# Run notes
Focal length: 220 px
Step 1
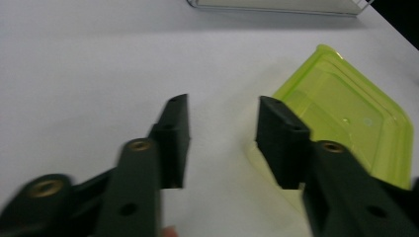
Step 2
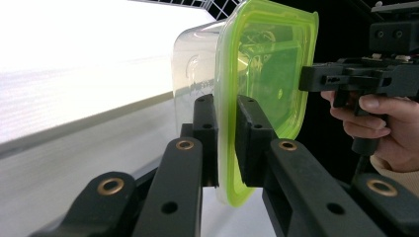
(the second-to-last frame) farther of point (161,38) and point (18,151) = point (161,38)
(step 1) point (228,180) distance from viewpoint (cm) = 15.6
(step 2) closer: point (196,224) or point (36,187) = point (196,224)
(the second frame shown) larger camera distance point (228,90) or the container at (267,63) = container at (267,63)
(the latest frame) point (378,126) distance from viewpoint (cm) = 23.2
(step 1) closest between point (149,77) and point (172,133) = point (172,133)
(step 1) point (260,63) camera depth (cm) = 24.4
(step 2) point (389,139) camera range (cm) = 25.7
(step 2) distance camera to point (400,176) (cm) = 27.8
